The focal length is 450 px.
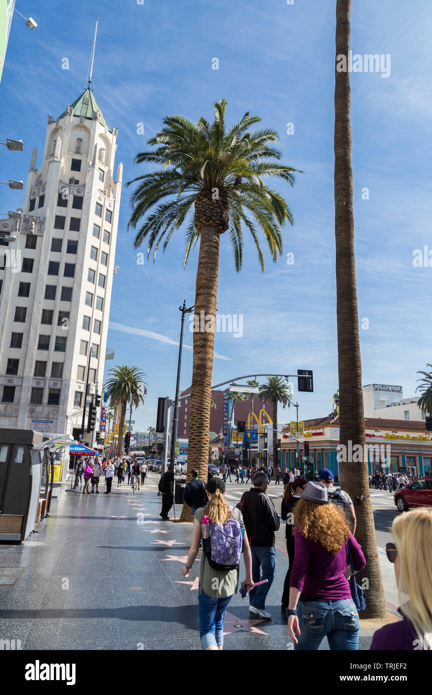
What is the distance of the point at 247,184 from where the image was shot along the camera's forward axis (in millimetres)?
16500

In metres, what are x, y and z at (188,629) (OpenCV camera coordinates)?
(-0.32, 3.35, 5.29)

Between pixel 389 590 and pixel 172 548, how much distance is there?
475 centimetres

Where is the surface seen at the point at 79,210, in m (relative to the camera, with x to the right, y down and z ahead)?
(-15.32, -15.38, 50.00)

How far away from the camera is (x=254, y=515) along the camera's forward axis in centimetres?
617

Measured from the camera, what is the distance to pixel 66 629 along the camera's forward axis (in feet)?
16.7

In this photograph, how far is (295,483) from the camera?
20.9 ft

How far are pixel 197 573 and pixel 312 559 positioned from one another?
5.63 m

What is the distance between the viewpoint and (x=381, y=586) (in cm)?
638

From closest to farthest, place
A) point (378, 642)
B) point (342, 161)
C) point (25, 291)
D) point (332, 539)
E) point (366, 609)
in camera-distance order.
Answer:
point (378, 642), point (332, 539), point (366, 609), point (342, 161), point (25, 291)

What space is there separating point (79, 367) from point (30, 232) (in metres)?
15.8

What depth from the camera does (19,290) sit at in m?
48.0

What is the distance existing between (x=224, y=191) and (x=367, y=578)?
536 inches

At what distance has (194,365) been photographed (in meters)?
15.2

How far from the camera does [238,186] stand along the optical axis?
16516 millimetres

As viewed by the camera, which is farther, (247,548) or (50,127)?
(50,127)

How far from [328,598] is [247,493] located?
3328 millimetres

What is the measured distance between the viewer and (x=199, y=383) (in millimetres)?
15094

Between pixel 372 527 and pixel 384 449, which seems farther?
pixel 384 449

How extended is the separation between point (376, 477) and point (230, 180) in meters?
32.1

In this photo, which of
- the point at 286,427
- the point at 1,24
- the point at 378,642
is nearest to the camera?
the point at 378,642

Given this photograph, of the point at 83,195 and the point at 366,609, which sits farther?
the point at 83,195
